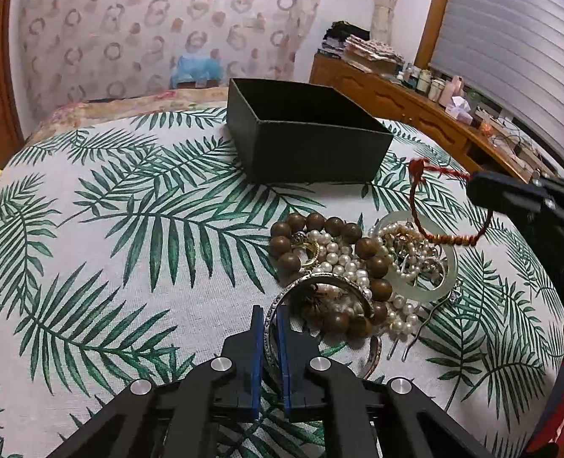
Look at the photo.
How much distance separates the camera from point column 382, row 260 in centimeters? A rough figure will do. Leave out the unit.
15
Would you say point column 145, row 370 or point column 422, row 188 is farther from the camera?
point column 422, row 188
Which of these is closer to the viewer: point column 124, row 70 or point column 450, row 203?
point column 450, row 203
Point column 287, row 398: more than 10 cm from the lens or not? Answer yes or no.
no
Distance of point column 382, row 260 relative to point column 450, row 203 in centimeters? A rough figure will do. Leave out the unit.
20
